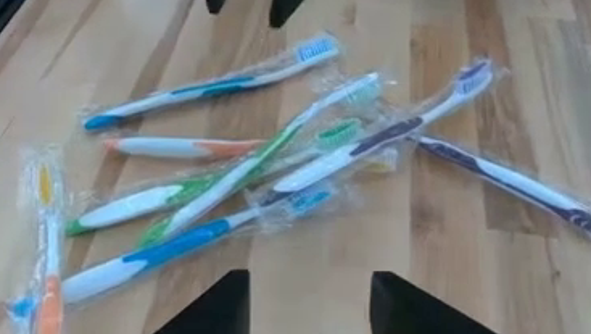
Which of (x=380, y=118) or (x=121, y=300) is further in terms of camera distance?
(x=380, y=118)

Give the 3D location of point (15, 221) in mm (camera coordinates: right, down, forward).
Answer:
(-164, 32, 293)

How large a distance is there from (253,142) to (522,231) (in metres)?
0.167

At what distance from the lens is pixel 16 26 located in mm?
410

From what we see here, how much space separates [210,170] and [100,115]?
88 mm

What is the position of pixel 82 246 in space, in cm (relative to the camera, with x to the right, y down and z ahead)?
(-12.0, 4.5, 28.5)

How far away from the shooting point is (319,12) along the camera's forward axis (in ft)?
1.423

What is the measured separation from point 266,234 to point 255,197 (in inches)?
0.97

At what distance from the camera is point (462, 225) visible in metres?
0.306

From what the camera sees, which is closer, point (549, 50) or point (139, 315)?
point (139, 315)

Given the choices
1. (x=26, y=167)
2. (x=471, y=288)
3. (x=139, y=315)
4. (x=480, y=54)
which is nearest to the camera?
(x=139, y=315)

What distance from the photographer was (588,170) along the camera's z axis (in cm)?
33.7

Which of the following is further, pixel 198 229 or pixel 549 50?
pixel 549 50

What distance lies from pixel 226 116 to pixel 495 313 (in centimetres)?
20.3

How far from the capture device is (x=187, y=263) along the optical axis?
280 mm

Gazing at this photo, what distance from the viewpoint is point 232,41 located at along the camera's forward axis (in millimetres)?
407

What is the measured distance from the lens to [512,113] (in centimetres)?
36.7

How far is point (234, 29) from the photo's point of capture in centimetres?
41.6

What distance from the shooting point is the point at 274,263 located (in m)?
0.283

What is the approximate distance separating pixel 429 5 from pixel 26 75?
320 mm

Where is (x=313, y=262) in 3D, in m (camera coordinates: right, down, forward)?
(0.009, 0.052, 0.285)

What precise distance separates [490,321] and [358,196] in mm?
99

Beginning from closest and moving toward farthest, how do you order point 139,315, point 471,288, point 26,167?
point 139,315, point 471,288, point 26,167
